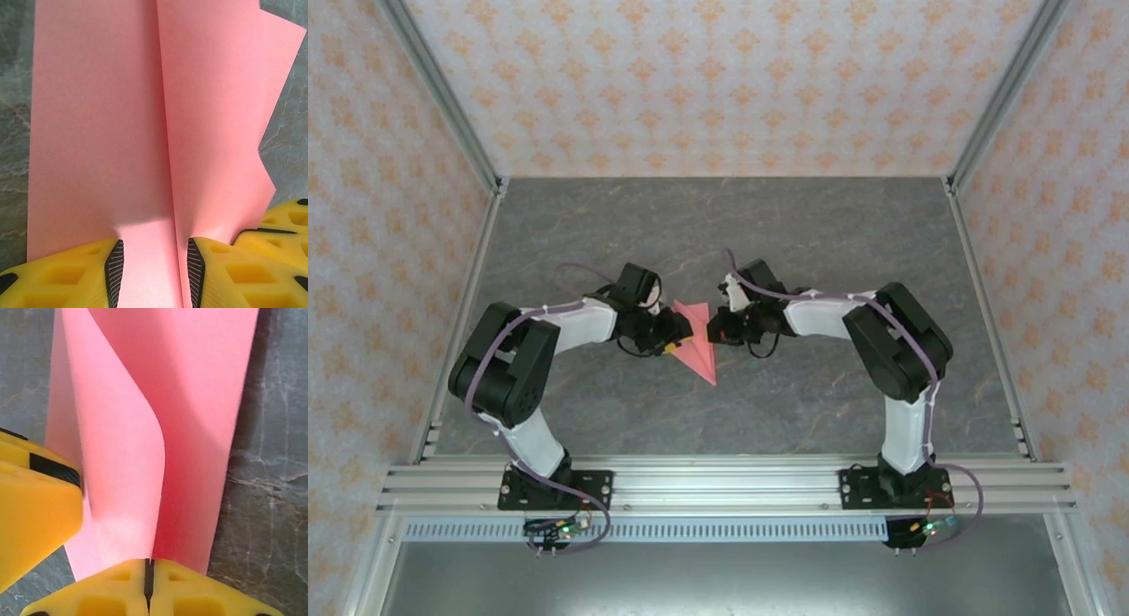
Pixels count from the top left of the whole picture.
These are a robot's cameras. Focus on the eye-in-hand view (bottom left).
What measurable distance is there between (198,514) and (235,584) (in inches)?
0.85

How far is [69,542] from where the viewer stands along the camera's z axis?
0.475 ft

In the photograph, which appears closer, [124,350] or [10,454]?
[124,350]

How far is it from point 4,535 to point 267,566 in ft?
0.22

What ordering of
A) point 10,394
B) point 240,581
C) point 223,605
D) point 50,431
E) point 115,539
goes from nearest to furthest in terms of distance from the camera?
point 223,605
point 240,581
point 115,539
point 50,431
point 10,394

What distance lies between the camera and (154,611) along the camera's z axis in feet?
0.21

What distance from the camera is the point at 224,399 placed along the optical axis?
0.09 metres

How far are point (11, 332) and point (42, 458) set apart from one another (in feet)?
0.24

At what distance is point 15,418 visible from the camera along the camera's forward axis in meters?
0.17

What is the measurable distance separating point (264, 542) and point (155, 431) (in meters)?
0.04

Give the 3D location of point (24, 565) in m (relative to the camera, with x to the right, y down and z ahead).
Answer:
(-0.036, 0.029, 0.093)

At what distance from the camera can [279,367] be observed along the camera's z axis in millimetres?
76

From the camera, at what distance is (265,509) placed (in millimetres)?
84

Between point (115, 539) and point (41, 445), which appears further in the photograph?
point (41, 445)

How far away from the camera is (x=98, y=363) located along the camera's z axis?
0.11 m

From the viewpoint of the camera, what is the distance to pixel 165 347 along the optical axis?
0.09 metres

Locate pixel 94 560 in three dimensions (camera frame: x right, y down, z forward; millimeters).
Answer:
(-24, 40, 136)
